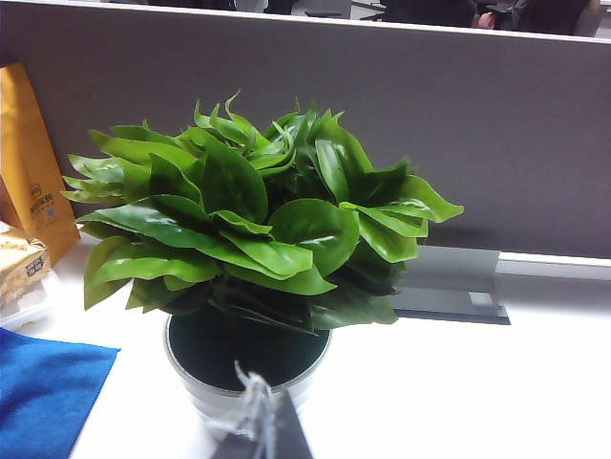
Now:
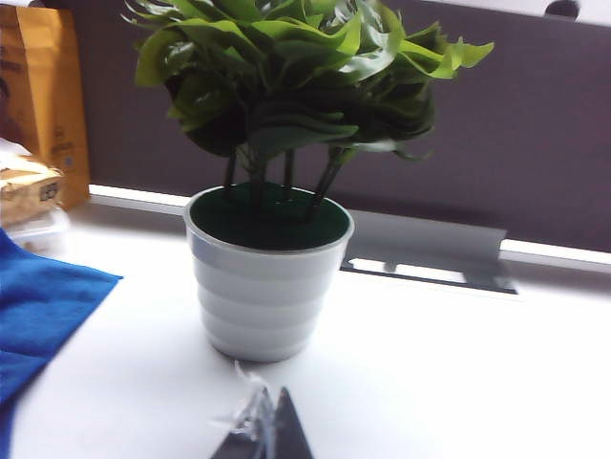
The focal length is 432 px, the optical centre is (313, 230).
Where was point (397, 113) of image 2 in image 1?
[364, 277]
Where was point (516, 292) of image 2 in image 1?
[506, 320]
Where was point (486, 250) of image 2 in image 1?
[482, 270]
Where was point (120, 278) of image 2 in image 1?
[118, 351]
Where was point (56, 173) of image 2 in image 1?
[39, 247]
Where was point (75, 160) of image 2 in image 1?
[57, 208]
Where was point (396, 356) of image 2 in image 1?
[385, 425]
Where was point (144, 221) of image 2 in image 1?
hidden
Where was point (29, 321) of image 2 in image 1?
[38, 424]
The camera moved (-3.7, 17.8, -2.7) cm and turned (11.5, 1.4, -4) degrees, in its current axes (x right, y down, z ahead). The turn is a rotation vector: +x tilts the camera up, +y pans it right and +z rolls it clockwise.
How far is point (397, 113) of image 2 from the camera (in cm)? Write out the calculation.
Same point in image 1: (364, 277)
Lens distortion: small
Corrected for the turn = (364, 277) rotated by (-11.5, -1.4, 4) degrees = (349, 371)
Shift in y = 371 - 113 = 258 px
Pixels from centre = 371 - 230 = 141 px
Depth = (focal length · move down - pixels from centre · move ahead) / shift = (432 · 17.8 - 141 · (-2.7)) / 258 = (7689.6 - (-380.7)) / 258 = 8070.3 / 258 = 31.3 cm
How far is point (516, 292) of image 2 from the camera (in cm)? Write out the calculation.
Same point in image 1: (506, 320)
Lens distortion: small
Corrected for the turn = (506, 320) rotated by (-11.5, -1.4, 4) degrees = (496, 428)
Shift in y = 428 - 292 = 136 px
Pixels from centre = 428 - 230 = 198 px
Depth = (focal length · move down - pixels from centre · move ahead) / shift = (432 · 17.8 - 198 · (-2.7)) / 136 = (7689.6 - (-534.6)) / 136 = 8224.2 / 136 = 60.5 cm
